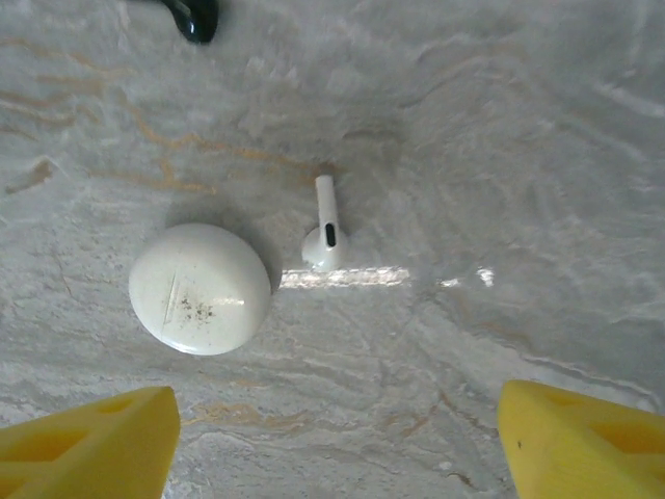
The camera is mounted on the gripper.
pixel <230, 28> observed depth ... 122 mm.
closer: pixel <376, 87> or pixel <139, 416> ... Pixel <139, 416>.
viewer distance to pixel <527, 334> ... 154 mm.
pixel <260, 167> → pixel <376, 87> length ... 46 mm.
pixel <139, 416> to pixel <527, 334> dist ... 135 mm.
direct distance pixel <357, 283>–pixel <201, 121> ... 78 mm.
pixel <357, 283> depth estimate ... 152 mm.
